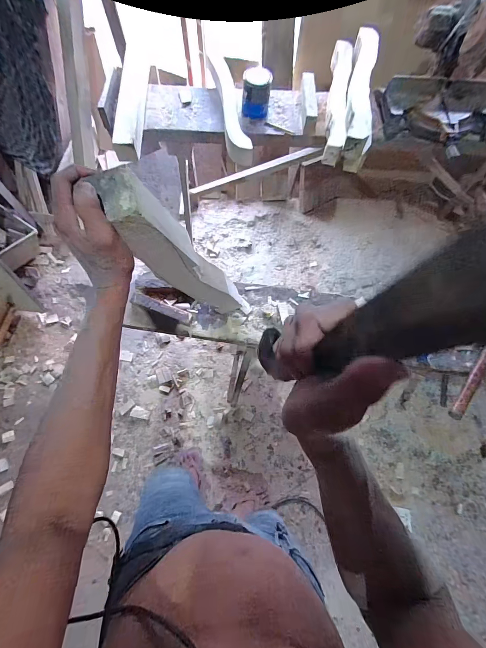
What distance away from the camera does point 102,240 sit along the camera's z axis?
34.3cm

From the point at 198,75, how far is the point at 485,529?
9.233ft

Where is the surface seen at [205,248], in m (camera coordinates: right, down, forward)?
(-0.232, -0.468, 1.845)

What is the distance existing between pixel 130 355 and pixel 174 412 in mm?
381

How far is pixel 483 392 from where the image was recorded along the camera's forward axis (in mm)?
1472

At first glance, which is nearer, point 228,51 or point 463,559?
point 463,559

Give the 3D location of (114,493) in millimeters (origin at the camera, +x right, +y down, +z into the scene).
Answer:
(-581, 768, 1343)

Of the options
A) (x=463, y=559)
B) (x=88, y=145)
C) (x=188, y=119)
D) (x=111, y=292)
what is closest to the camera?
(x=111, y=292)

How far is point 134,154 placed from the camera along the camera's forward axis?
1.050 m

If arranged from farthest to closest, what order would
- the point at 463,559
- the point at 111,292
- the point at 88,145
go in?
the point at 88,145
the point at 463,559
the point at 111,292

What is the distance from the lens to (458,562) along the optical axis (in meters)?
1.305

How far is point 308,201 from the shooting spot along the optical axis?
189.3 cm

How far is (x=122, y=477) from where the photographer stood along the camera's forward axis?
1376 mm

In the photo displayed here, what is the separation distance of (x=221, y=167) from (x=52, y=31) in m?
1.008

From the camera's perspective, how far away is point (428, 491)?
140.2 centimetres

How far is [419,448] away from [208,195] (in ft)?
6.319

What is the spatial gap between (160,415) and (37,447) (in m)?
1.208

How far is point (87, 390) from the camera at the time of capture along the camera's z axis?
0.353 metres

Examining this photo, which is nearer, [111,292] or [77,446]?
[77,446]

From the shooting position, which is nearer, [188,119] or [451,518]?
[188,119]

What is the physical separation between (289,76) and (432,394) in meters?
1.812

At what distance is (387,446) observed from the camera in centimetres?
146.8

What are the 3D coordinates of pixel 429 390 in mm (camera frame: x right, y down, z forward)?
(973, 346, 1546)
